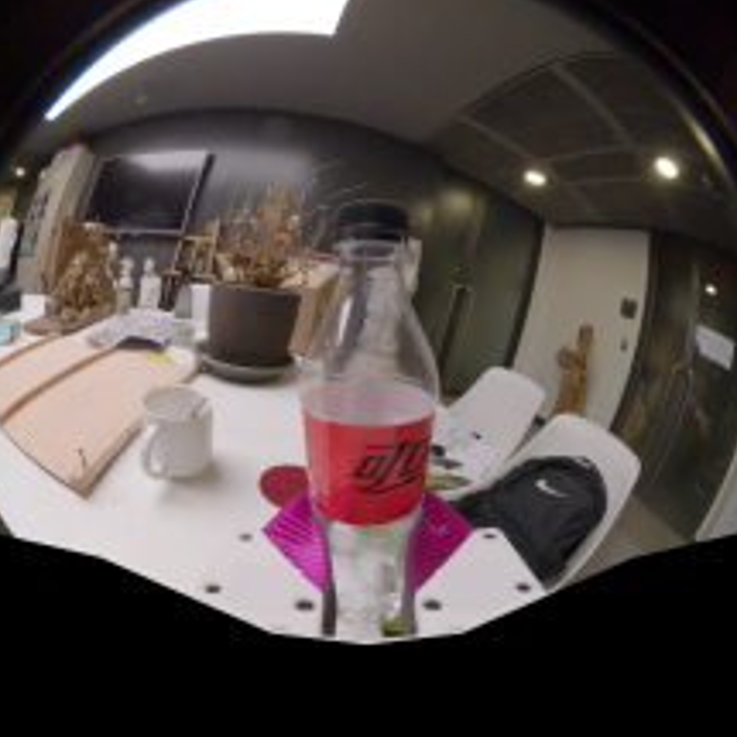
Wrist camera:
[request] does the surface at (x=454, y=351) sit further than 18 ft away from the lens
[A] Yes
[B] No
[reply] B
[request] how far away is the surface at (x=485, y=234) from the camera in this shot
[A] 18 ft
[B] 10 ft
[reply] B
[request] Depth ordering question: the surface at (x=495, y=265) in front of the surface at (x=197, y=488) relative to the camera?
[A] Yes
[B] No
[reply] B
[request] Tell me the distance from the viewpoint to the surface at (x=371, y=152).
[A] 8 ft
[B] 15 ft
[reply] A
[request] Could you estimate how far the surface at (x=416, y=145) is from the camera?
[A] 3 ft
[B] 8 ft
[C] 4 ft
[D] 6 ft
[reply] B
